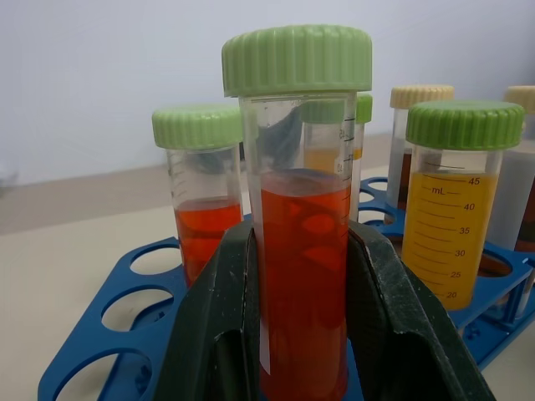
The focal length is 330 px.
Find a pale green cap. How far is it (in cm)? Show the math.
Location: (209, 125)
Endpoints: (195, 106), (199, 149)
Apparent span = √((199 − 195)² + (149 − 106)²) = 43 px
Physical span ≈ 1.6 cm
Depth = focal length × physical span / apparent span = 330 × 1.6 / 43 = 12.3 cm
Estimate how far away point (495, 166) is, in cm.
11.2
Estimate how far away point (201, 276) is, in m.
0.070
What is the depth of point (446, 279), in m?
0.128
